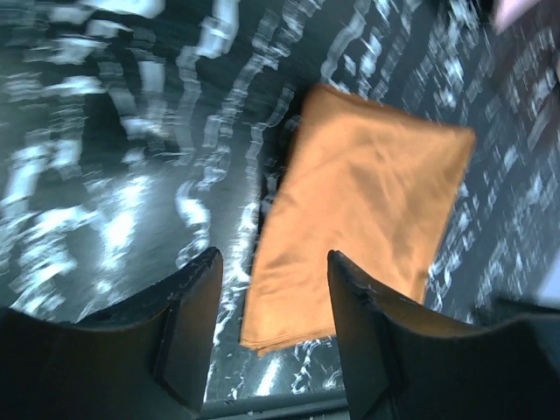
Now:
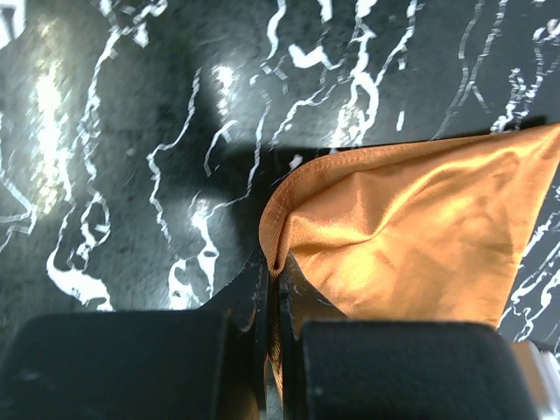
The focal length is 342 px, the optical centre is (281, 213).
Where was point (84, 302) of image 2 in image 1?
[190, 225]
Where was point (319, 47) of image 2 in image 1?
[343, 84]
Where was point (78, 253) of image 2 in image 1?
[199, 186]
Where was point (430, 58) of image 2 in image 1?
[390, 99]
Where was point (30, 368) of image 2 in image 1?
on the gripper
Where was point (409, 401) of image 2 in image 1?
on the gripper
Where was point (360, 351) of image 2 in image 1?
on the gripper
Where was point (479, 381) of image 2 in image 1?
on the gripper
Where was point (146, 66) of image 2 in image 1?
[266, 77]
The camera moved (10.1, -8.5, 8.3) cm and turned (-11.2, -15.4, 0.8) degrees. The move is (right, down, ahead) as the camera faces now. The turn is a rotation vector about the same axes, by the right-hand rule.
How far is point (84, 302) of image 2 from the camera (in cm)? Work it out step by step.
In image 1: (190, 225)
Lens distortion: small
Without the rotation = (190, 225) rotated by (11.2, 15.4, -0.8) degrees = (283, 159)
Shift in x = 283 − 84 = 199 px
Pixels from centre = 283 − 281 = 2 px
Depth = (focal length × move right − pixels from centre × move ahead) ÷ shift = (342 × 10.1 − 2 × 8.3) ÷ 199 = (3454.2 − 16.6) ÷ 199 = 3437.6 ÷ 199 = 17.3 cm
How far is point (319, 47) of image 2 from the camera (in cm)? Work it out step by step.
In image 1: (343, 84)
Lens distortion: small
Without the rotation = (343, 84) rotated by (11.2, 15.4, -0.8) degrees = (456, -20)
Shift in x = 456 − 319 = 137 px
Pixels from centre = 456 − 281 = 175 px
Depth = (focal length × move right − pixels from centre × move ahead) ÷ shift = (342 × 10.1 − 175 × 8.3) ÷ 137 = (3454.2 − 1452.5) ÷ 137 = 2001.7 ÷ 137 = 14.6 cm
